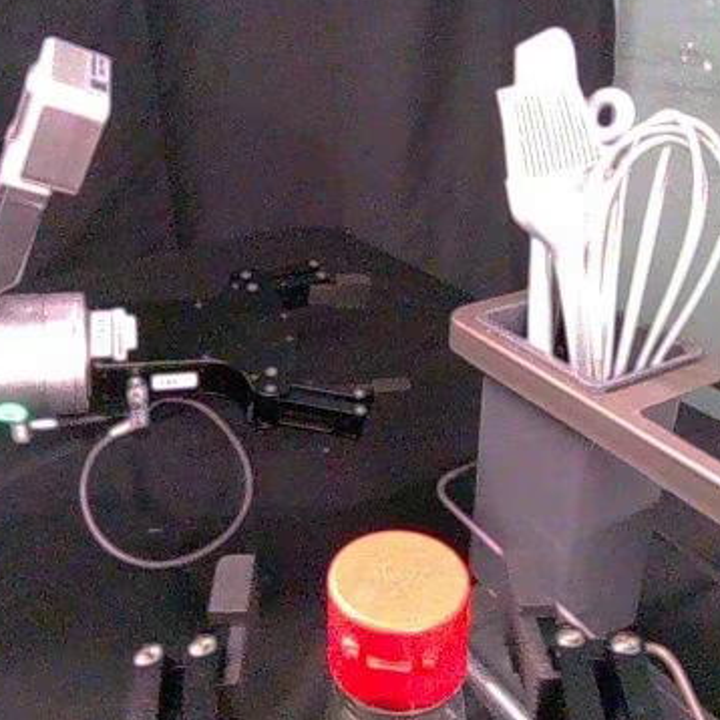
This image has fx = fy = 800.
gripper opening for the red cap located at x=395, y=586: 0.03 metres
